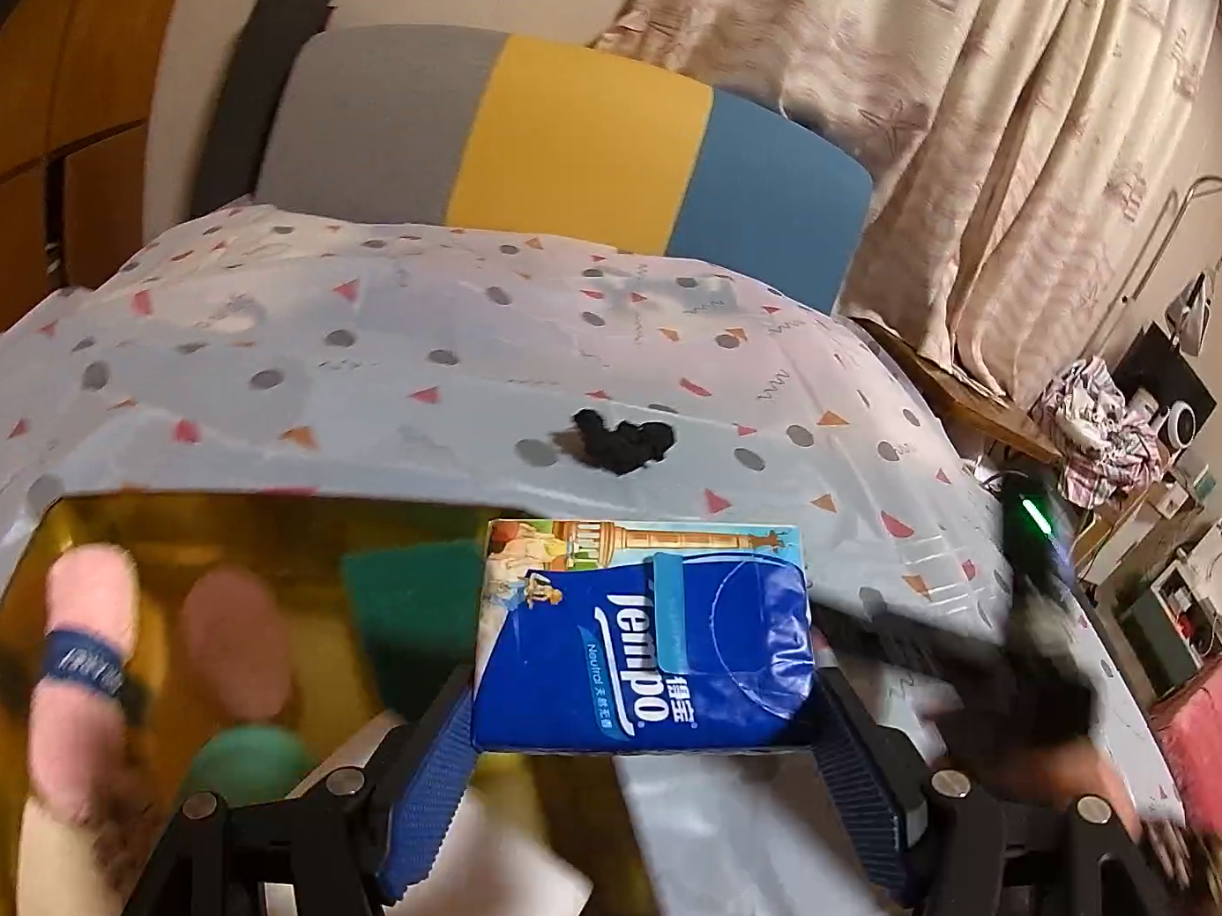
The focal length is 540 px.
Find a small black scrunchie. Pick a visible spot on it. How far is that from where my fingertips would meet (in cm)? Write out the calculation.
Where the fingertips would meet: pixel (644, 665), depth ≈ 13.1 cm
Small black scrunchie: pixel (619, 444), depth ≈ 38.0 cm
Forward = object depth − fingertip depth = 38.0 − 13.1 = 24.9 cm
Right of the fingertips ≈ -1.8 cm
Down from the fingertips ≈ -9.1 cm
Straight-line distance = √(forward² + right² + down²) = √(24.9² + (-1.8)² + (-9.1)²) = 26.6 cm
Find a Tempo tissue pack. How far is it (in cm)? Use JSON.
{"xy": [645, 647], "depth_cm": 10.5}
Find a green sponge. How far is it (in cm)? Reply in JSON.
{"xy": [412, 607], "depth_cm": 21.4}
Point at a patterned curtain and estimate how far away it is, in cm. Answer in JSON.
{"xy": [967, 114], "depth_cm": 73.4}
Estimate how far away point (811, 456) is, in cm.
52.9
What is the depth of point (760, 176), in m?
0.817
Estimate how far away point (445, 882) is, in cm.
13.0
